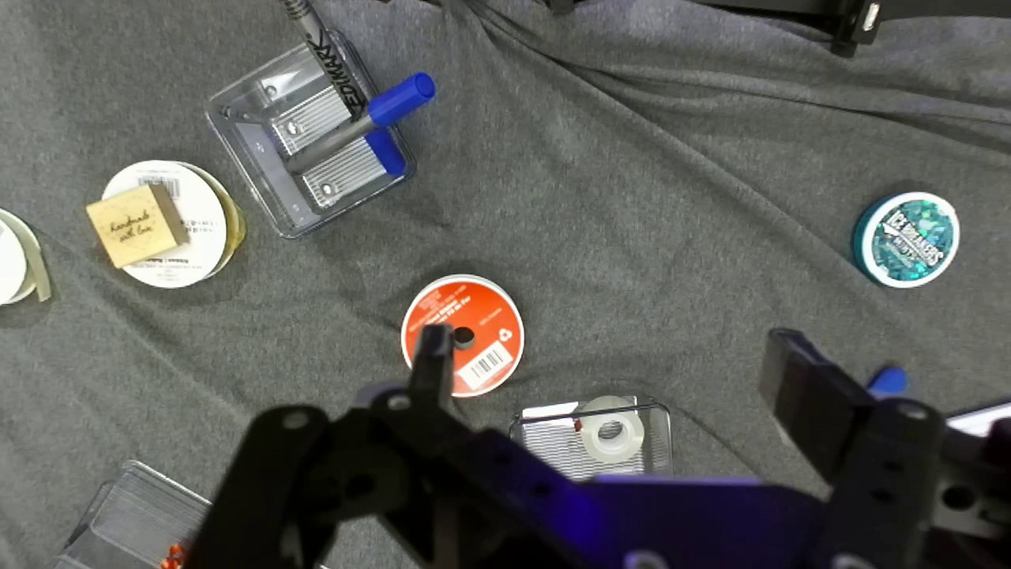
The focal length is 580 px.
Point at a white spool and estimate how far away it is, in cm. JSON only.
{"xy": [616, 449], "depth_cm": 50.9}
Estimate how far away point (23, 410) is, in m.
0.507
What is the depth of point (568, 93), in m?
0.468
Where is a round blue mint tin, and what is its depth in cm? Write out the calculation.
Location: (907, 231)
Edge pixels: (906, 193), (906, 288)
Span in the image = 288 - 193 = 95 px
Real span ≈ 7.9 cm
Depth = focal length * real span / span in the image = 580 * 7.9 / 95 = 48.2 cm
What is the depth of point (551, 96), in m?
0.470
